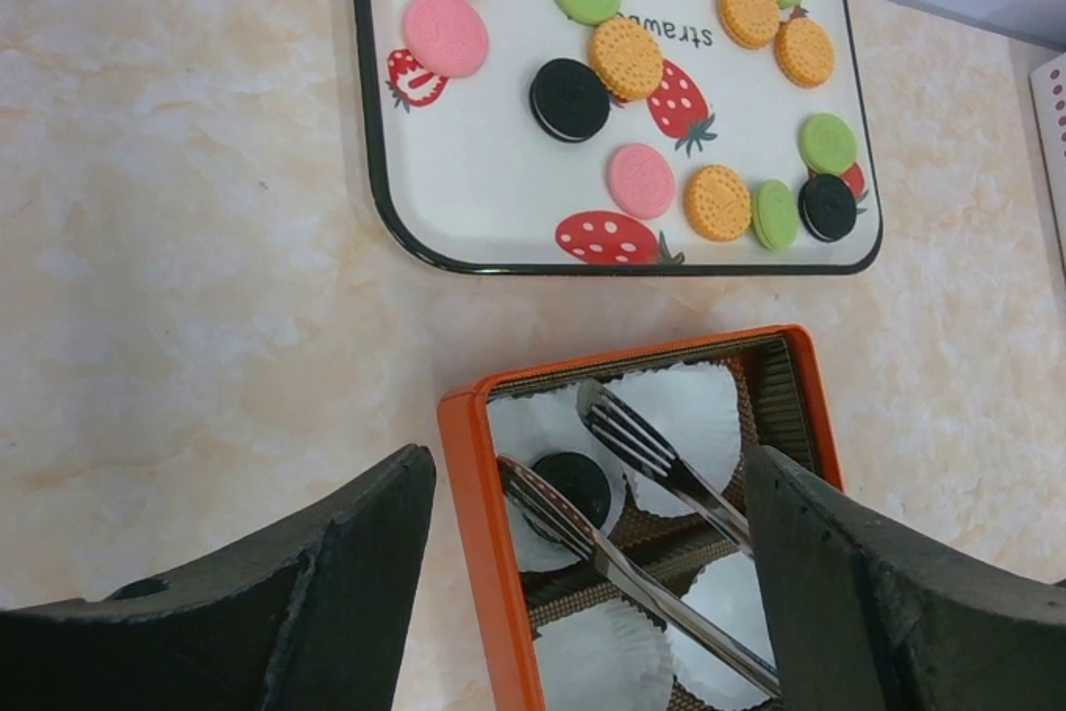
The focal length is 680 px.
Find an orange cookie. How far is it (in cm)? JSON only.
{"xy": [715, 188], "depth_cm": 41.5}
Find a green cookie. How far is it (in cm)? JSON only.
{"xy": [826, 139], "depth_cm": 47.1}
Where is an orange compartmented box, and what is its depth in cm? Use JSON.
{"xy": [674, 546], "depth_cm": 35.8}
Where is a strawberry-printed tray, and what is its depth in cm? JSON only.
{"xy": [490, 194], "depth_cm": 35.7}
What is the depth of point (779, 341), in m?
0.390
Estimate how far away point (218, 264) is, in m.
0.295
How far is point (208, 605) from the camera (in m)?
0.066
